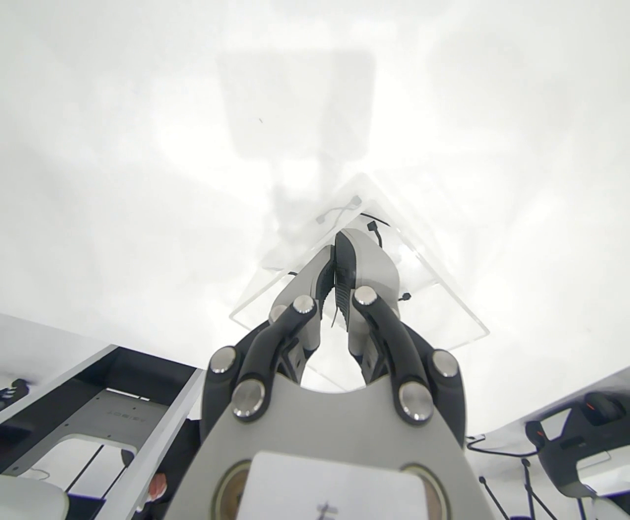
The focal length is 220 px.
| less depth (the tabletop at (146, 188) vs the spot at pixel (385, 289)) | the spot at pixel (385, 289) |
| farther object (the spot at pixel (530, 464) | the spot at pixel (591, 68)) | the spot at pixel (530, 464) |
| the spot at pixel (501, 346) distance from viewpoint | 18.2cm |
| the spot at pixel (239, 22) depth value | 8.8cm |
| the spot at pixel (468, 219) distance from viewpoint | 12.6cm |
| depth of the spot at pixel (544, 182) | 11.3cm |
